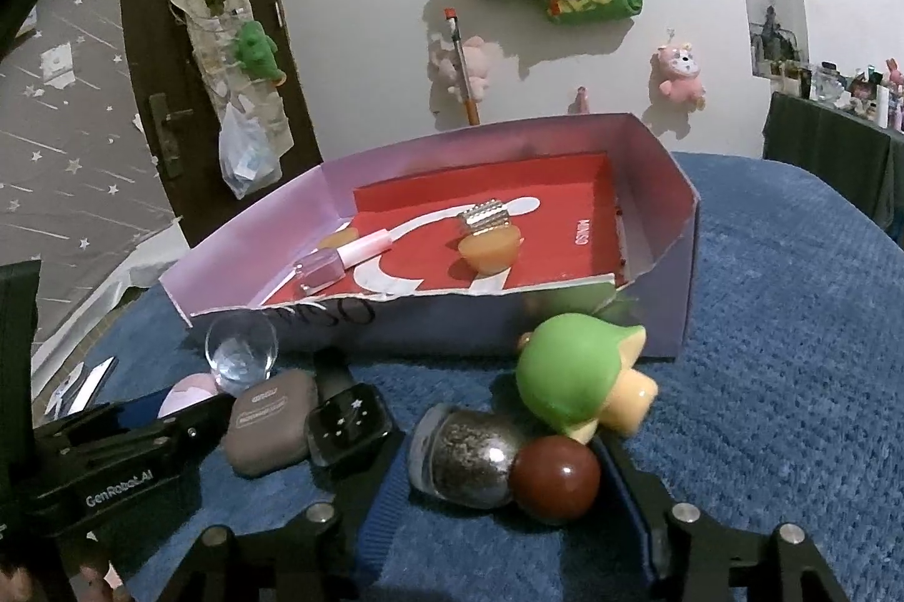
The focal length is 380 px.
right or left: where does the nail polish bottle have to go to get to the blue cloth seen at (x=828, y=397)?
Options: left | right
right

Is the green mushroom toy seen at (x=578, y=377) too wide for a 60 millimeters grip?
Options: Yes | No
No

Locate the blue cloth seen at (x=828, y=397) first; is the green mushroom toy on its left or right side in the image?
Options: left | right
left

Destination is the blue cloth seen at (x=828, y=397). Moving the nail polish bottle there: closer to the camera or farther from the camera?
Options: farther | closer
closer

would the green mushroom toy travel farther from the camera or closer to it on its way to the nail polish bottle?
Options: closer | farther
farther

